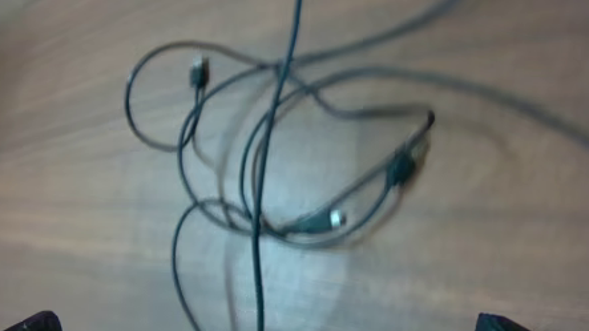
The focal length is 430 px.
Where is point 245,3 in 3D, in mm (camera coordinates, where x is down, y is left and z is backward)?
(-146, 45, -391)

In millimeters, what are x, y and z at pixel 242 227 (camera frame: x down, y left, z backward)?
(46, 38, -317)

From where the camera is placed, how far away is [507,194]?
230 mm

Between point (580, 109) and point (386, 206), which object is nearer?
point (580, 109)

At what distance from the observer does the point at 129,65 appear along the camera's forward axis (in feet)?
1.529

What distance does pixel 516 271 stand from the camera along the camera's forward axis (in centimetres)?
21.8

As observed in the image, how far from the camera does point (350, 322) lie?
254 mm

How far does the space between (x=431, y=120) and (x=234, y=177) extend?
152 mm

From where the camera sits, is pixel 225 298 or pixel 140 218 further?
pixel 140 218

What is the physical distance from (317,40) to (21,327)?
29.2cm

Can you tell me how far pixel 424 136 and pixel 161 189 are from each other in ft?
0.756

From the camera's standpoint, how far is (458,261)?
0.233 metres

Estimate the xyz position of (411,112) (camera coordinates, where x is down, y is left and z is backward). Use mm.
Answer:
(-33, -73, -273)

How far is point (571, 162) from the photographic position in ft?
0.721

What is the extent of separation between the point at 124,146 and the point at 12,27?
1.509 ft

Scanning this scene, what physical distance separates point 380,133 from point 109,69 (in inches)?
13.74

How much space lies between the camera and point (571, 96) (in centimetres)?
22.9

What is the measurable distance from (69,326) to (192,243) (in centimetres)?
16.6

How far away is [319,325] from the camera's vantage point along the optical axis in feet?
0.862

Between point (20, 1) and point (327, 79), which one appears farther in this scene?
point (20, 1)

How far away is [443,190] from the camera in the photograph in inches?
9.78

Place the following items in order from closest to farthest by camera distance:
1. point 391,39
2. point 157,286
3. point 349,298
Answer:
point 349,298 < point 391,39 < point 157,286

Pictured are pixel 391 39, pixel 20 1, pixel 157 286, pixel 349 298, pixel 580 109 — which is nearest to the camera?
pixel 580 109
